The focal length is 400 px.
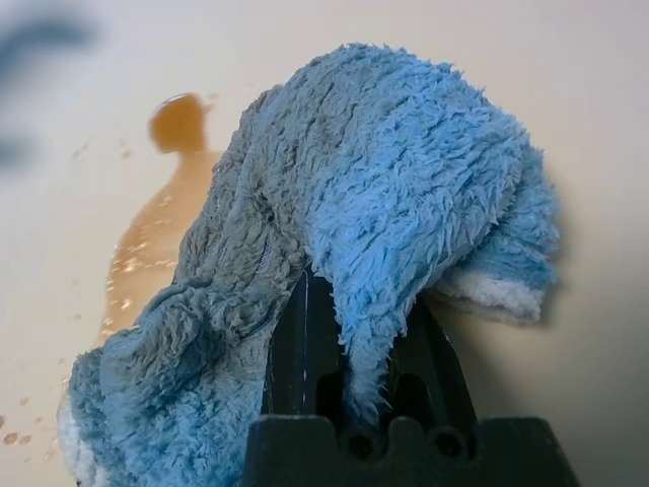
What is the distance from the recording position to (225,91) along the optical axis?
0.201m

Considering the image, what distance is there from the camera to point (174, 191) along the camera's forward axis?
0.189 m

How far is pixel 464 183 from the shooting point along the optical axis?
0.286 ft

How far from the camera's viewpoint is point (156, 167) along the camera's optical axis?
0.199 meters

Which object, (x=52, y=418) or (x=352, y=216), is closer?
(x=352, y=216)

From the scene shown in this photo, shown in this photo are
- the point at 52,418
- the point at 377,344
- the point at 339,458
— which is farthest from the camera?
the point at 52,418

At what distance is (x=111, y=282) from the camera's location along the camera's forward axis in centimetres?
18.1

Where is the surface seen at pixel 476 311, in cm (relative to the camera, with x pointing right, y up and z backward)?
(4.7, -2.1, -11.9)

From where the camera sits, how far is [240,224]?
122 mm

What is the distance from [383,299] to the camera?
0.081 metres

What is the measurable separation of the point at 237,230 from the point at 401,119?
2.30 inches

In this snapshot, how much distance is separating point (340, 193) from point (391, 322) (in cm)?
3.3

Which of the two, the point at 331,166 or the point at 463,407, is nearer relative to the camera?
the point at 463,407

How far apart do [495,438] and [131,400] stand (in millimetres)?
82

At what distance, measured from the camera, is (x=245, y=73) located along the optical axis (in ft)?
0.656

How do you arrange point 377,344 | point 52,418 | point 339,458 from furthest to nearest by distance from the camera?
point 52,418
point 377,344
point 339,458

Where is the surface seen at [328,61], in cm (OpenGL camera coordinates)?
(0.3, 5.2, -11.3)

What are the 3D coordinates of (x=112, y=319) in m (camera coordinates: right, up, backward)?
(-0.090, -0.033, -0.173)

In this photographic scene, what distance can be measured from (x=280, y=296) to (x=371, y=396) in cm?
4.5

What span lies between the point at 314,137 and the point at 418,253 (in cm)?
4.4

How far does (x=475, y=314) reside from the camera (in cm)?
12.0

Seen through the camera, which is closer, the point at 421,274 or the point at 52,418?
the point at 421,274
